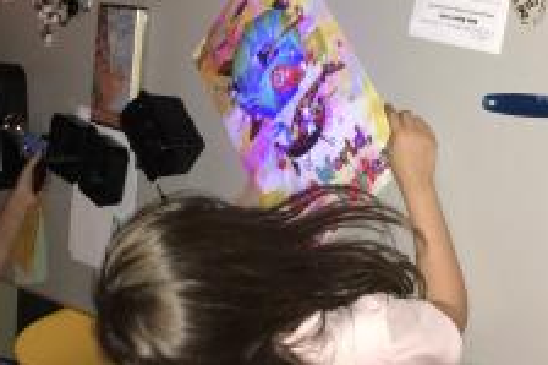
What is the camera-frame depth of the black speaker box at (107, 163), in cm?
159.6
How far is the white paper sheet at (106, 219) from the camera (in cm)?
167.1
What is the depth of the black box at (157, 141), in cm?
145.1
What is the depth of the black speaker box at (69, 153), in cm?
168.4
